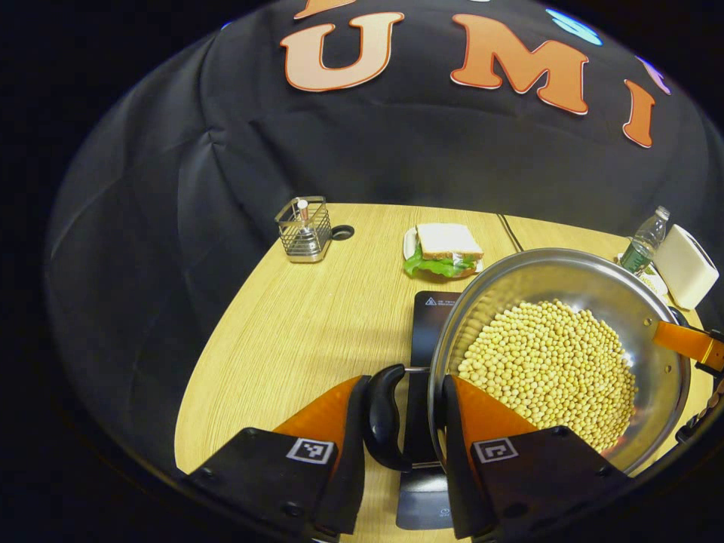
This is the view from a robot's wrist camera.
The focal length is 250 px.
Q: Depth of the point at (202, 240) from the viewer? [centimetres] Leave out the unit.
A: 62.2
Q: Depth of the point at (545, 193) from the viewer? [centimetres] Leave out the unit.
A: 47.2
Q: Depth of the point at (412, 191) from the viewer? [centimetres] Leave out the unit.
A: 59.9
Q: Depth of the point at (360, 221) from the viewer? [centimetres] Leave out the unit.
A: 56.9
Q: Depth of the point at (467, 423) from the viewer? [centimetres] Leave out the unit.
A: 7.3
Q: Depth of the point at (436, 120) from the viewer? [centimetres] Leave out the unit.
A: 43.3
